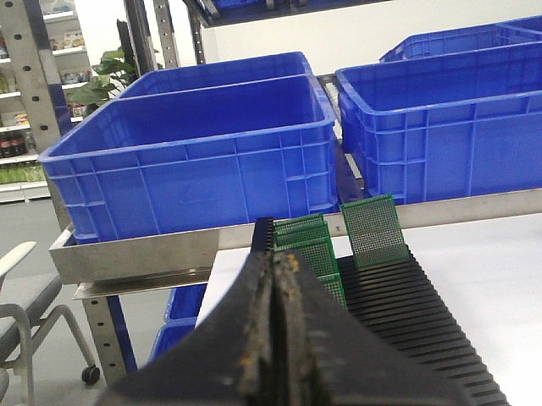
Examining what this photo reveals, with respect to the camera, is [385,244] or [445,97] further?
[445,97]

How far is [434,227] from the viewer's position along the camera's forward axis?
1.963ft

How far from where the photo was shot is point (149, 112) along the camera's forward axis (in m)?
0.880

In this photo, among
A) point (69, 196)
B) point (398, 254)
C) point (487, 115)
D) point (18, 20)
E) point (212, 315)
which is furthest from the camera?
point (18, 20)

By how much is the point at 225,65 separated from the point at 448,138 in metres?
0.725

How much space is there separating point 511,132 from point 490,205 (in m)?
0.109

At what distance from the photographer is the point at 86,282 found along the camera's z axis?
0.674m

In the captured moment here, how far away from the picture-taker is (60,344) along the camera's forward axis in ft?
5.804

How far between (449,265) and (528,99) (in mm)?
253

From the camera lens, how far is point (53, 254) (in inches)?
25.59

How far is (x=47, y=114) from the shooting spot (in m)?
0.806

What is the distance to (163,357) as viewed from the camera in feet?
0.216

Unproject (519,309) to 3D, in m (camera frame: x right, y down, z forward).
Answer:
(0.242, 0.122, 0.409)

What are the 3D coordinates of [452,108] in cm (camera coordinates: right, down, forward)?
(24.3, -10.2, 56.2)

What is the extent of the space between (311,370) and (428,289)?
14.63 inches

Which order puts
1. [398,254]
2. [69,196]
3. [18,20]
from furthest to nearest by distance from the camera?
[18,20], [69,196], [398,254]

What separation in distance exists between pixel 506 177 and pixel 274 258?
0.599 m

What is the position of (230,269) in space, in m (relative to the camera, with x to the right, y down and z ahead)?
(-0.057, 0.119, 0.580)

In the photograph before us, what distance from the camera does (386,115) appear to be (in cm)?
56.7

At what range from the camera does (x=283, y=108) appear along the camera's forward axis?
87.8 cm

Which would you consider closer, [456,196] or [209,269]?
[456,196]

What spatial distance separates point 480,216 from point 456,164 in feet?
0.295

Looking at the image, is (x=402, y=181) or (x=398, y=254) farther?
(x=402, y=181)
